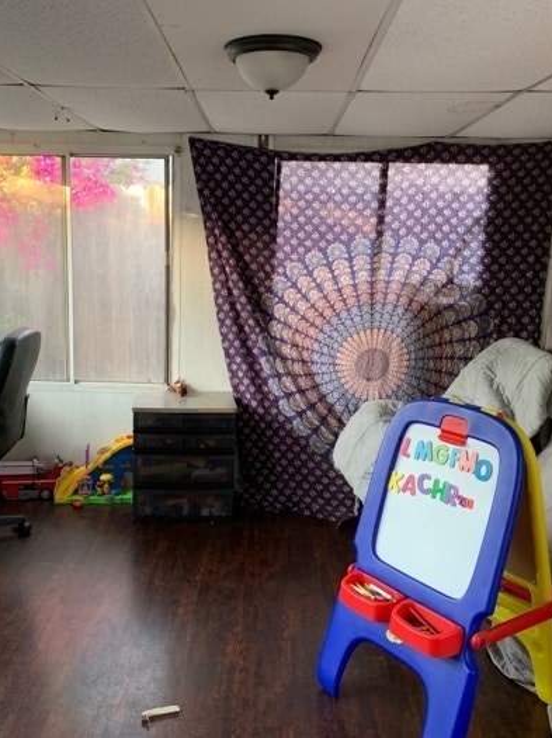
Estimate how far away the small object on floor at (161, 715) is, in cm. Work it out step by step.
Endpoints: (140, 720), (180, 707)
Real size ~ 13.7 cm
Size in the image = sqrt((180 - 140)**2 + (720 - 707)**2) = 42 px
Focal length ~ 710 px
Distance from the camera = focal length * real size / size in the image = 710 * 13.7 / 42 = 231.6 cm
